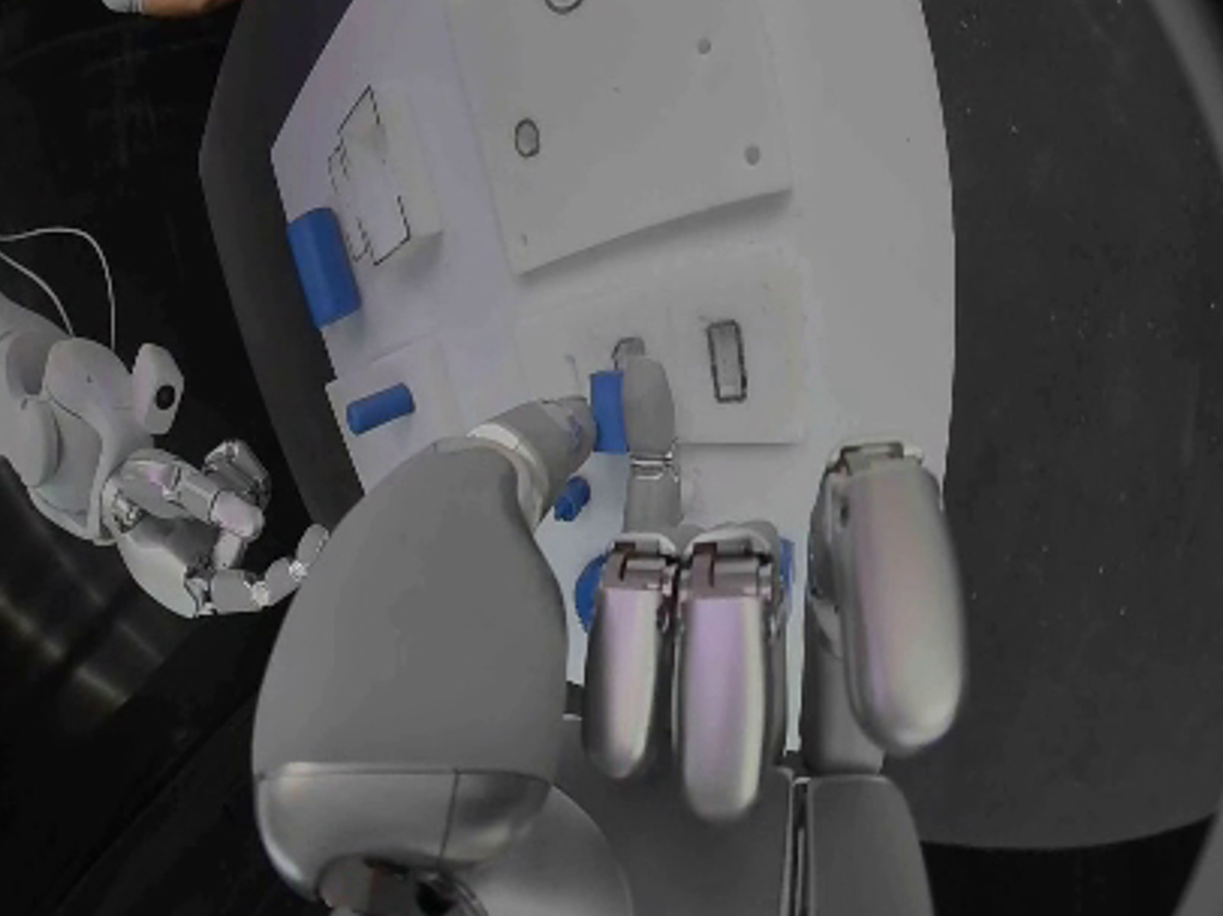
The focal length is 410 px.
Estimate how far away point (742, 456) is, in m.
0.153
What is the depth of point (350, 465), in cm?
37.3
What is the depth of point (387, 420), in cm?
22.5
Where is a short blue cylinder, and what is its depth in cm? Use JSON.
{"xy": [314, 242], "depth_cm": 20.8}
